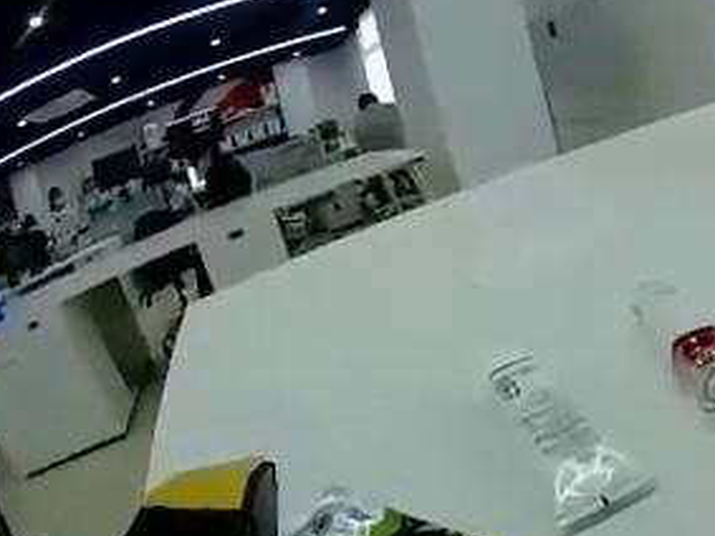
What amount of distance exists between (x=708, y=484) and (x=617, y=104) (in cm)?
339.5

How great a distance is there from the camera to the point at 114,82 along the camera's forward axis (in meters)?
5.57

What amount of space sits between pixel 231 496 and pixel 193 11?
5.30 meters

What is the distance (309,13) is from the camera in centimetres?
540.6

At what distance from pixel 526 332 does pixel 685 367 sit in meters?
0.19

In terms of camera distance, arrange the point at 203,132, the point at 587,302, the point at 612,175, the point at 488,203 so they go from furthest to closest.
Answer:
the point at 203,132, the point at 488,203, the point at 612,175, the point at 587,302

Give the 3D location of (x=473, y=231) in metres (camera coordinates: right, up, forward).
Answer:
(0.193, 0.061, 0.873)

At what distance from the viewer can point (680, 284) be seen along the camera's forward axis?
442 millimetres

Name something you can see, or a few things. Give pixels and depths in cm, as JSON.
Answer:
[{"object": "table", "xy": [483, 314], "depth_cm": 56.2}, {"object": "red-capped bottle", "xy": [698, 362], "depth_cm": 29.0}]

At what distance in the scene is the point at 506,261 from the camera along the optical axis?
68.8 centimetres

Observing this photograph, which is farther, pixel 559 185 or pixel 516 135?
pixel 516 135

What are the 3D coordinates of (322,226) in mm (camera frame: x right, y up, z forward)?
(-307, 342, 4557)

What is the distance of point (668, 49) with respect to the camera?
8.200 feet

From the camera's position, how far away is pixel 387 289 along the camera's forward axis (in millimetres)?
753

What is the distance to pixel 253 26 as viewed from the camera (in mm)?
5429

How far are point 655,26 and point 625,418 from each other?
307.4 cm

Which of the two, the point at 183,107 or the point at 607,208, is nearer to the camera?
the point at 607,208

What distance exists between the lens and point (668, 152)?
0.93 meters
